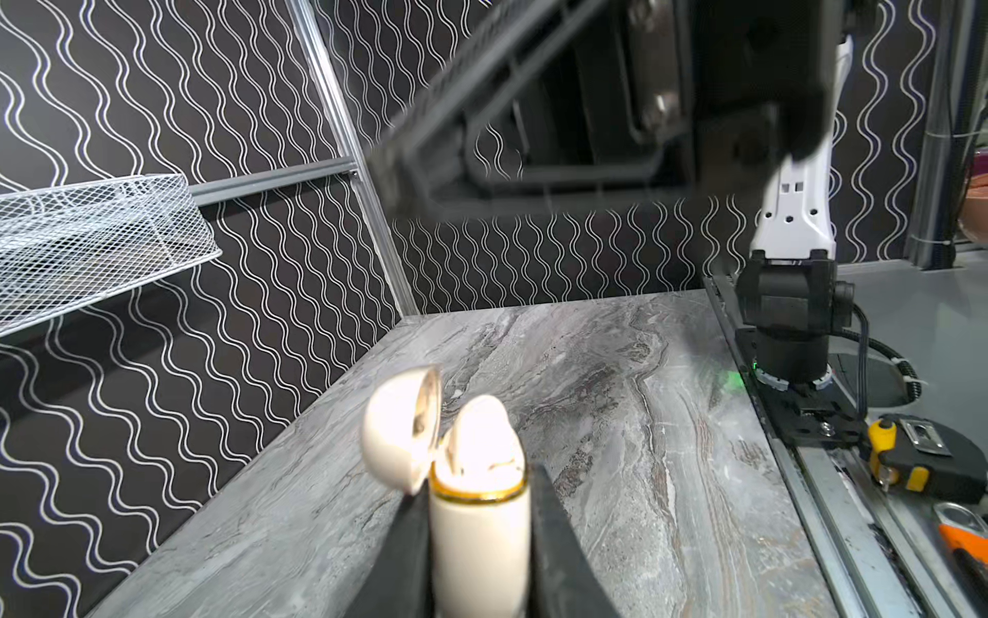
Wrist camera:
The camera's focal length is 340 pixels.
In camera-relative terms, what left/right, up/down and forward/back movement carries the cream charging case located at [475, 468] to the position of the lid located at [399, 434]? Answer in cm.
1.7 cm left, 0.5 cm up, 0.5 cm forward.
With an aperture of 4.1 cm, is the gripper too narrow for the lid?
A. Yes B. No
B.
